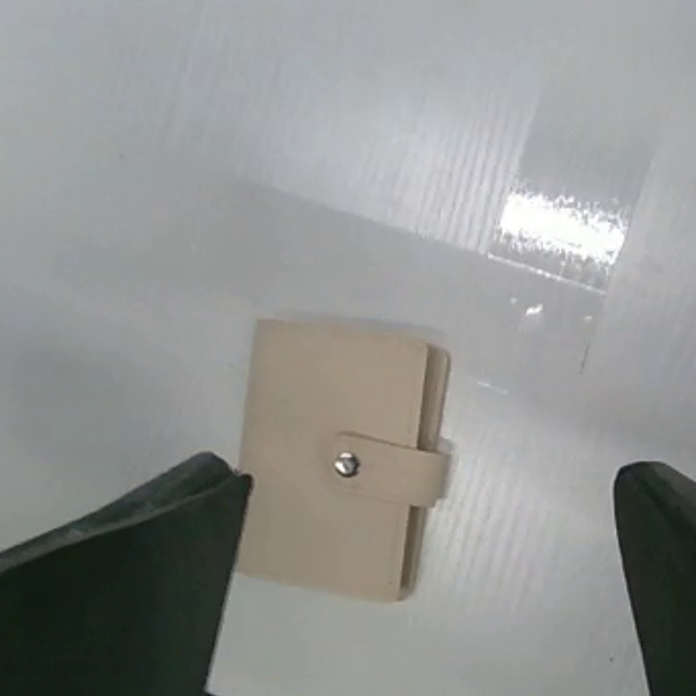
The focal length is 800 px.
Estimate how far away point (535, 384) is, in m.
0.309
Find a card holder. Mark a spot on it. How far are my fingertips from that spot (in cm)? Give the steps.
Where the fingertips would meet: pixel (439, 479), depth: about 14.9 cm
Card holder: pixel (343, 401), depth: about 31.5 cm
Ahead = object depth - fingertip depth = 31.5 - 14.9 = 16.6 cm
Right of the fingertips: about -4.0 cm
Down from the fingertips: about -1.0 cm
Distance = sqrt(ahead^2 + right^2 + down^2) = sqrt(16.6^2 + (-4.0)^2 + (-1.0)^2) = 17.1 cm
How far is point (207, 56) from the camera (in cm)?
32.2
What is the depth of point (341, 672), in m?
0.329
